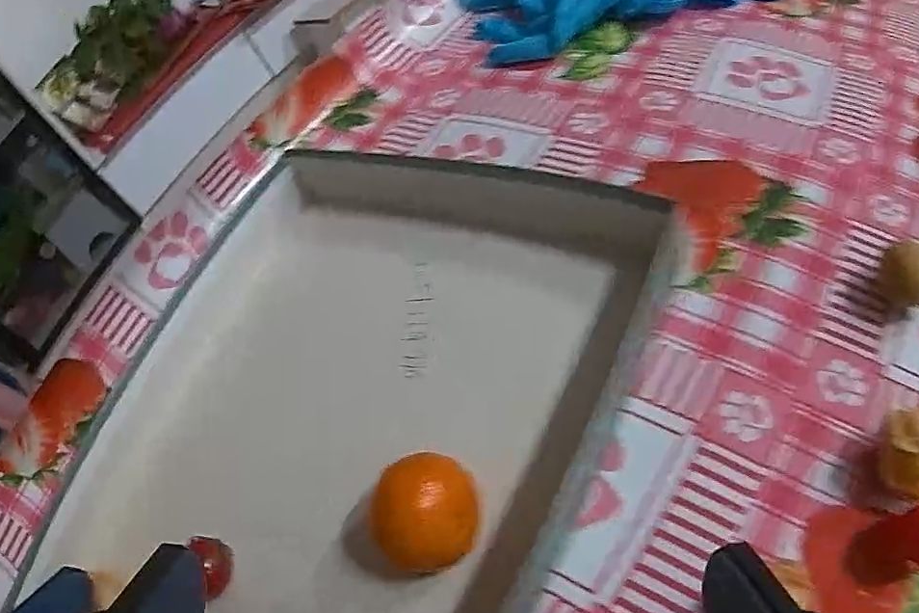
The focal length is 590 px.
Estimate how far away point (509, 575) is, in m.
0.19
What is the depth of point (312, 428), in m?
0.24
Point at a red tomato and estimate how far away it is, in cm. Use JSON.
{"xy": [907, 542], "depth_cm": 13.2}
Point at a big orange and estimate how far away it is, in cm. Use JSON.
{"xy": [426, 512], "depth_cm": 17.3}
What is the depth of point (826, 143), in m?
0.23
